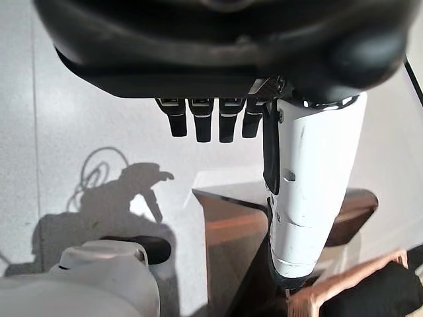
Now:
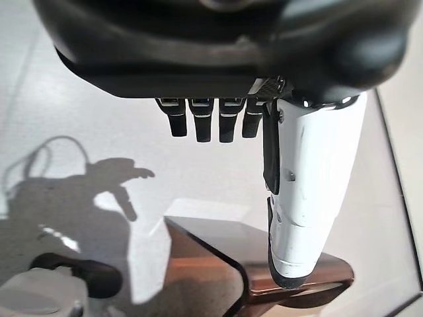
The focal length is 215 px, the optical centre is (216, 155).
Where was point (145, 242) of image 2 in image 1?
[181, 213]
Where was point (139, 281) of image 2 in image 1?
[184, 246]
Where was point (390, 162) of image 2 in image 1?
[412, 88]
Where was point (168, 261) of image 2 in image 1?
[205, 225]
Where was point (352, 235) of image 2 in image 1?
[380, 171]
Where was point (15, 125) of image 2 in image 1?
[45, 138]
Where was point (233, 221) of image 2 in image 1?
[256, 180]
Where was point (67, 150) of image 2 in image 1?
[94, 149]
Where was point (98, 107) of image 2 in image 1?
[108, 105]
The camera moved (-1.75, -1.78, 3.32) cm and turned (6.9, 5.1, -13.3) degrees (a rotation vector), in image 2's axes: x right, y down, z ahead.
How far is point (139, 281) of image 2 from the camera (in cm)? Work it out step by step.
Match in image 1: (184, 246)
Lens distortion: small
Without the rotation = (184, 246) rotated by (-6.9, -5.1, 13.3) degrees = (137, 267)
Disparity in y = 267 - 281 = -14 px
Pixels from centre = 267 - 155 = 112 px
Depth = (focal length * move down - pixels from centre * move ahead) / disparity = (215 * (-1.78) - 112 * 3.32) / (-14) = (-382.7 - 371.84) / (-14) = -754.54 / (-14) = 53.9 cm
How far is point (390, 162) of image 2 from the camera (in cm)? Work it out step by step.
Match in image 1: (412, 88)
Lens distortion: small
Without the rotation = (412, 88) rotated by (-6.9, -5.1, 13.3) degrees = (383, 159)
Disparity in x = 383 - 390 = -7 px, too small to triangulate
Depth by eye ≈ 145.2 cm
